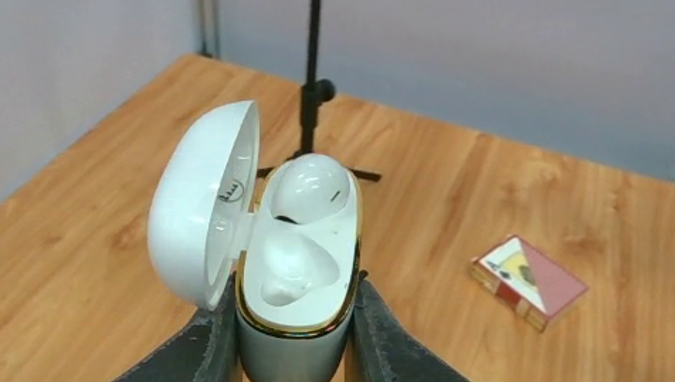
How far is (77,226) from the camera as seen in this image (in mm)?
623

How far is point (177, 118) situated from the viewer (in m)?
0.785

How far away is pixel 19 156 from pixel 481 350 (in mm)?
520

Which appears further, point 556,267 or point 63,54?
point 63,54

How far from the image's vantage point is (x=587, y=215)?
70.5 cm

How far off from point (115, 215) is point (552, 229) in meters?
0.473

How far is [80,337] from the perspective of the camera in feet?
1.712

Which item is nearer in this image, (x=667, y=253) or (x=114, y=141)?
(x=667, y=253)

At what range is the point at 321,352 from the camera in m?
0.111

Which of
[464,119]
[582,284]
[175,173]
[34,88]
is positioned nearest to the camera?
[175,173]

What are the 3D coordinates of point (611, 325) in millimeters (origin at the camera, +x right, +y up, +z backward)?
(257, -127, -584)

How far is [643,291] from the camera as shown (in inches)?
24.48

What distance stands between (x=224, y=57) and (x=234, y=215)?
0.888 metres

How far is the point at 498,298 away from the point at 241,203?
517mm

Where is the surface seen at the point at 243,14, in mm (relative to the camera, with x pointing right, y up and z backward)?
(-141, 259, -909)

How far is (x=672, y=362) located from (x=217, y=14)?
2.415ft

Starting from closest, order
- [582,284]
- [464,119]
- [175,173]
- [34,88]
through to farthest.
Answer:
[175,173]
[582,284]
[34,88]
[464,119]

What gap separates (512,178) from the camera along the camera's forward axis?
0.744 metres

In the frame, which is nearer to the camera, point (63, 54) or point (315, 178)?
point (315, 178)

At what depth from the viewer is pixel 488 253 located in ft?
2.018

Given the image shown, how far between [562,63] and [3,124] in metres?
0.650

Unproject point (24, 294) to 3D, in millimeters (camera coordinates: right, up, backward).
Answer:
(-293, -97, -551)

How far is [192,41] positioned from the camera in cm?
92.4
